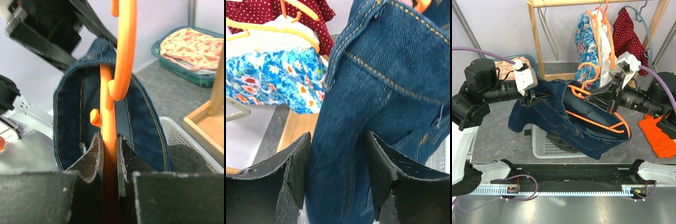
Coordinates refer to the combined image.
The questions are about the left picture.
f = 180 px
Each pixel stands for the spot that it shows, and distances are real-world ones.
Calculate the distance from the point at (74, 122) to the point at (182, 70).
25.8 in.
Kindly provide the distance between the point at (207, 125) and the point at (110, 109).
23.8 in.
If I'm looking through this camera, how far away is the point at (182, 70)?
29.1 in.
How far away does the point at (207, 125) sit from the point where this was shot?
24.8 in.
